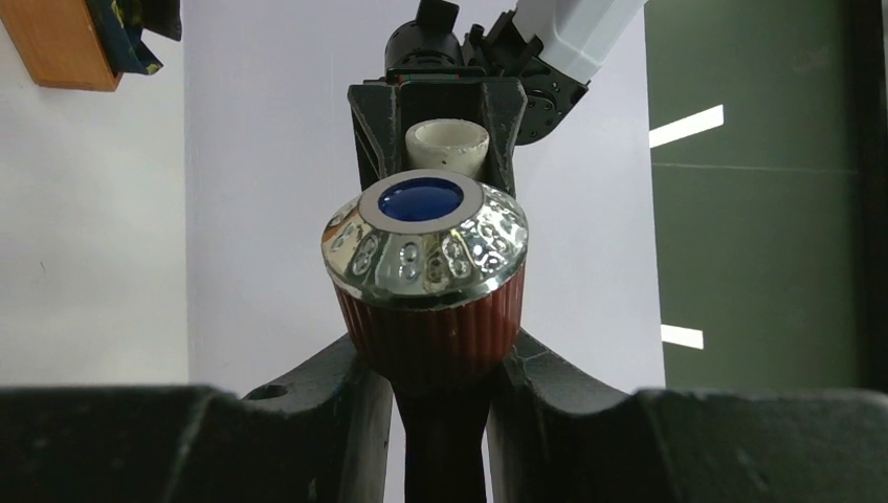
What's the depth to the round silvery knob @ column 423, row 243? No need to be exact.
8 cm

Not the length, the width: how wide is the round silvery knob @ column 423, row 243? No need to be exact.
4 cm

